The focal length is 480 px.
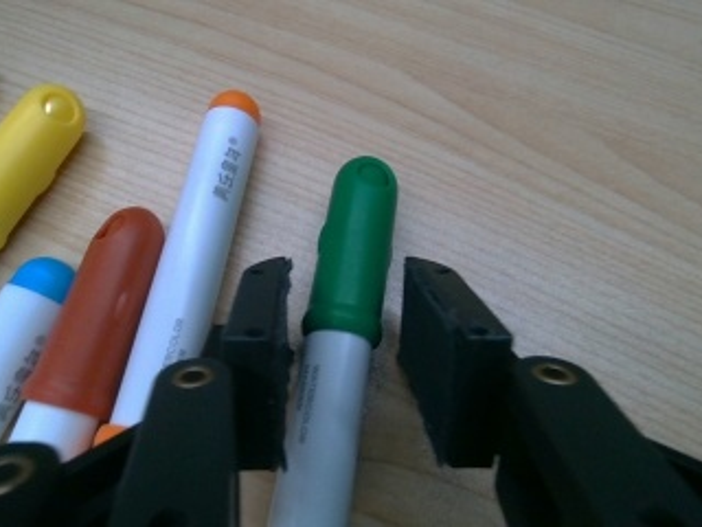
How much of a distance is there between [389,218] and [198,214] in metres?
0.043

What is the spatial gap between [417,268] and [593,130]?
0.093 metres

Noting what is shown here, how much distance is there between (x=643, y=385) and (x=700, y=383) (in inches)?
0.52

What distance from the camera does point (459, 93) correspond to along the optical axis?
0.150 metres

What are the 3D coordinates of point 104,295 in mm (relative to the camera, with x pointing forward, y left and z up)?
(96, 52, -7)

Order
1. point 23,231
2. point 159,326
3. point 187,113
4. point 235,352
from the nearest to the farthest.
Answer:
point 235,352
point 159,326
point 23,231
point 187,113

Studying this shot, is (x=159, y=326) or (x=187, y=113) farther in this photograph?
(x=187, y=113)

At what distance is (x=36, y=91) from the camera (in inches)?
4.59

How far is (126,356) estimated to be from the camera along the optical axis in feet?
0.317

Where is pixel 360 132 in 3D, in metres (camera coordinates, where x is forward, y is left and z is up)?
(0.140, -0.002, 0.038)

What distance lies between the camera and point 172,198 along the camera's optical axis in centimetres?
12.4

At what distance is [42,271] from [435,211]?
0.317 ft

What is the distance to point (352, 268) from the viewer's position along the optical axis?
10.0 centimetres

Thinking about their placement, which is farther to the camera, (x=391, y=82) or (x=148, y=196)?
(x=391, y=82)

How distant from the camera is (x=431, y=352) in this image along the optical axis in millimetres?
78

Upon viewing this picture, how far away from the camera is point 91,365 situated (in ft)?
0.297

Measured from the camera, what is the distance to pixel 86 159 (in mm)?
127
